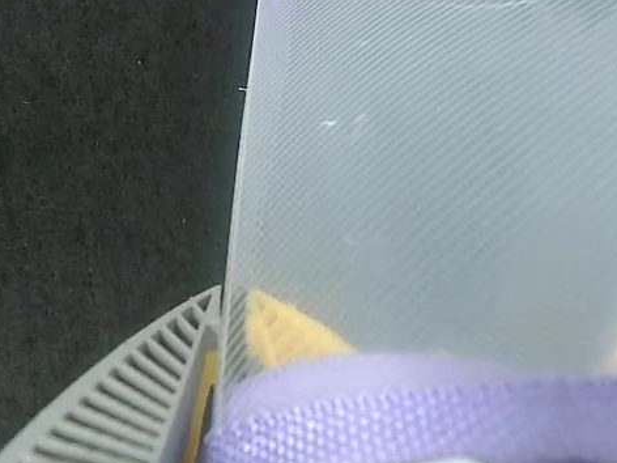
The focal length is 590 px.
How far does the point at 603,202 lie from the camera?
205 millimetres

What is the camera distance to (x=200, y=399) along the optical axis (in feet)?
0.346

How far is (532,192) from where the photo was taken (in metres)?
0.208

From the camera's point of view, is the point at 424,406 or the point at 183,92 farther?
the point at 183,92

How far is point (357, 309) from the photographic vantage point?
0.644ft

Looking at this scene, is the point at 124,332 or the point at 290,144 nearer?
the point at 290,144

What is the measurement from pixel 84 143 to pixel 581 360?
0.201 meters

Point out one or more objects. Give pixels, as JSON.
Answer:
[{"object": "mesh pouch", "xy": [451, 166]}]

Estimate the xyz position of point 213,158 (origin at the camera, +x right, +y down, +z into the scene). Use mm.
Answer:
(-39, -30, 244)

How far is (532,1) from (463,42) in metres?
0.029

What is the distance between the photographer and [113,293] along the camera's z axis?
25.7 centimetres

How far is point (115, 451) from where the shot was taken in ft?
0.277

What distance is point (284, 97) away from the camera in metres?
0.221

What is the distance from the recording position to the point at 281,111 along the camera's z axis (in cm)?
22.0

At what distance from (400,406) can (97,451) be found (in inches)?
1.72

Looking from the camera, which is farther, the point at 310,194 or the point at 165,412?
the point at 310,194

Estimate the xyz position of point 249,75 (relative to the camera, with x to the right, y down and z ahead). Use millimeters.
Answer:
(-24, -62, 234)

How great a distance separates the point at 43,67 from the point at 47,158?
0.037 meters
